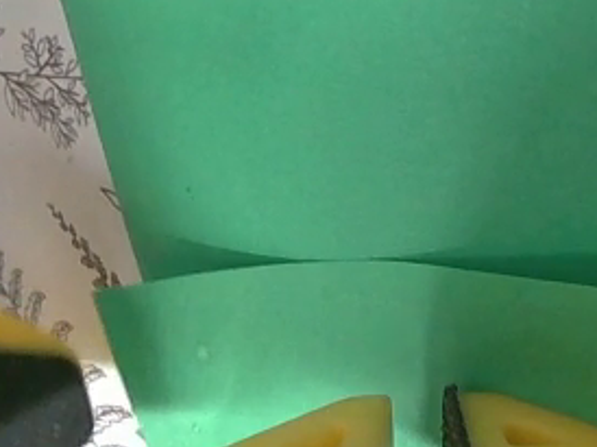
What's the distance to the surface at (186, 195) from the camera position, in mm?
117 mm
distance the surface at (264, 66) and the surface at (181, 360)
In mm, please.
50 mm
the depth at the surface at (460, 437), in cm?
8.1 cm
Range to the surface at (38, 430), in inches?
5.3 in
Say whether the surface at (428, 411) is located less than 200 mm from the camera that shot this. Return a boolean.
true
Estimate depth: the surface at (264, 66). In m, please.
0.099 m
